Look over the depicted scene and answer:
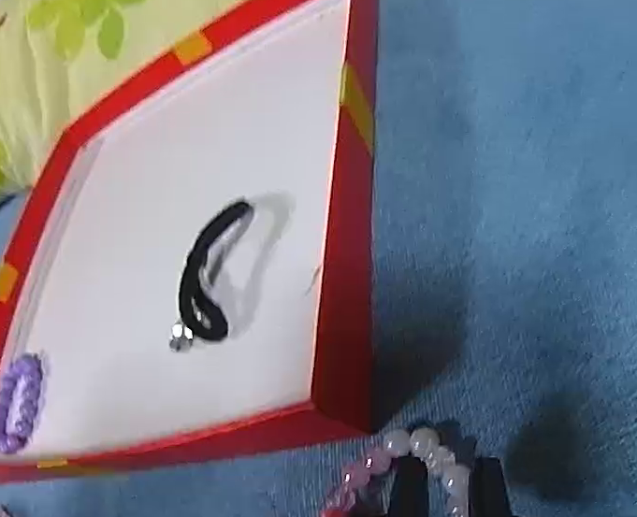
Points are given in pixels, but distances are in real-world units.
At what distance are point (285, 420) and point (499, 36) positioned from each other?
7.47 inches

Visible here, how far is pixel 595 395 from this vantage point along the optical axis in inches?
5.18

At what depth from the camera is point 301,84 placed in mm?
283

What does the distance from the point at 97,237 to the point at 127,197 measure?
29 millimetres

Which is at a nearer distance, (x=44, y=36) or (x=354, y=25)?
(x=354, y=25)

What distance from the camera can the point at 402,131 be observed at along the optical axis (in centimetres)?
23.0

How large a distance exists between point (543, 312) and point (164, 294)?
165mm

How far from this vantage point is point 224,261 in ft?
0.776

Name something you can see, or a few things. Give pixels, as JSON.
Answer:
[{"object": "pale pink bracelet", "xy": [456, 480]}]

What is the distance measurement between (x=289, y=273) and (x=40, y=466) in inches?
5.17

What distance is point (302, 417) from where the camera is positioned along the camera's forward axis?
148 mm

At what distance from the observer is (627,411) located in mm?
125

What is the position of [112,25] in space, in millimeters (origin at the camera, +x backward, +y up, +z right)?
(-404, 182, -167)

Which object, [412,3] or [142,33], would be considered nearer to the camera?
[412,3]

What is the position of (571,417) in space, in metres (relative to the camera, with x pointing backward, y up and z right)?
(-0.132, -0.040, 0.064)

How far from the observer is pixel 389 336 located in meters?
0.177

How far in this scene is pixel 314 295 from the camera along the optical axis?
19.9 cm

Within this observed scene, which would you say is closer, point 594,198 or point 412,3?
point 594,198
